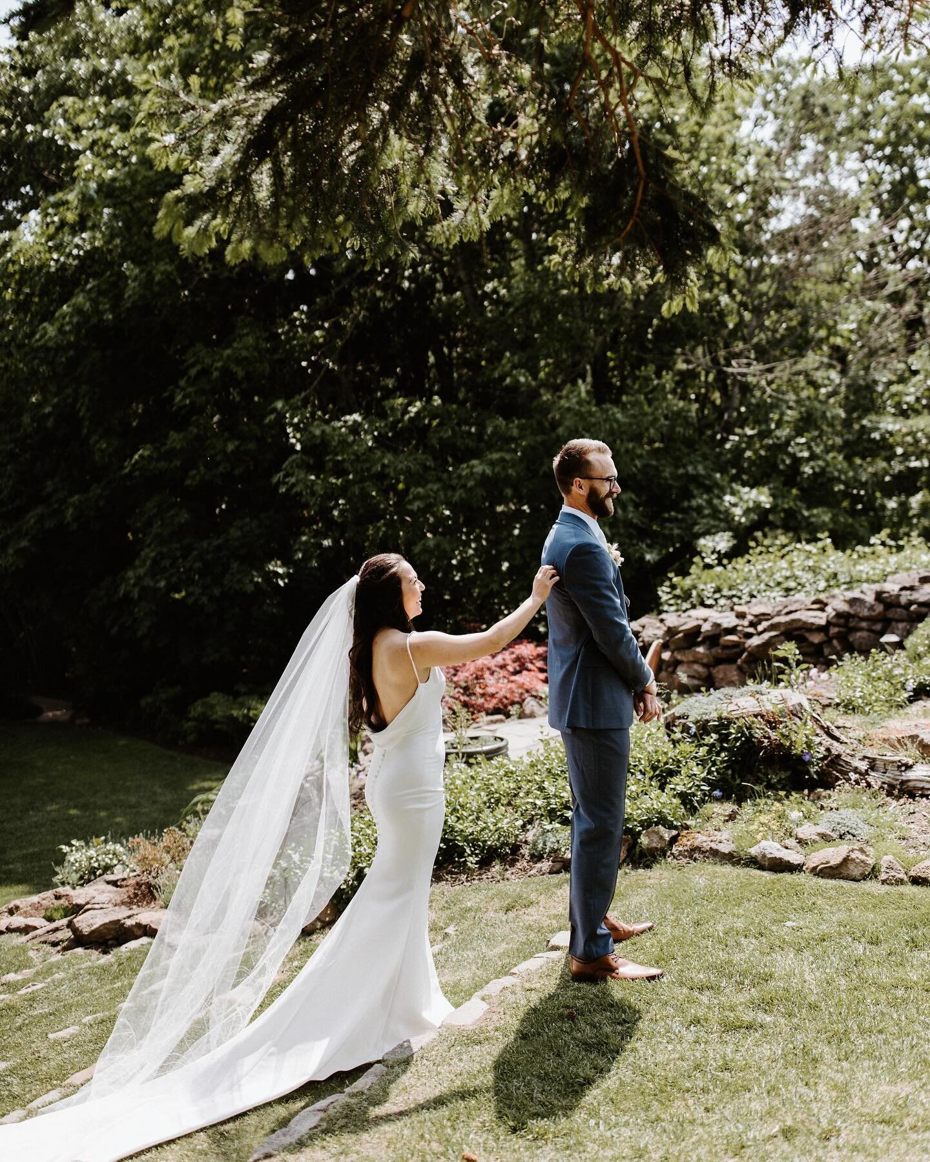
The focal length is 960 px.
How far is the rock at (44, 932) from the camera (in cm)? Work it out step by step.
Endpoints: (20, 941), (70, 931)
Actual size ≈ 34.5 cm
Size in pixels = √((70 - 20)² + (941 - 931)²) = 51 px
Distance = focal length × actual size / size in pixels = 960 × 34.5 / 51 = 649.4 cm
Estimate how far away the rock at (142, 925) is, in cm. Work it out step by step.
Endpoints: (120, 927), (163, 920)
Actual size ≈ 27.5 cm
Size in pixels = √((163 - 120)² + (927 - 920)²) = 44 px
Distance = focal length × actual size / size in pixels = 960 × 27.5 / 44 = 600.0 cm
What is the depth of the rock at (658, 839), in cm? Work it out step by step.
Endpoints: (638, 837), (676, 837)
Actual size ≈ 21.6 cm
Size in pixels = 676 - 638 = 38 px
Distance = focal length × actual size / size in pixels = 960 × 21.6 / 38 = 545.7 cm
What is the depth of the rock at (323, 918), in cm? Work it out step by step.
Endpoints: (305, 935), (336, 904)
Actual size ≈ 26.1 cm
Size in pixels = √((336 - 305)² + (935 - 904)²) = 44 px
Distance = focal length × actual size / size in pixels = 960 × 26.1 / 44 = 569.5 cm
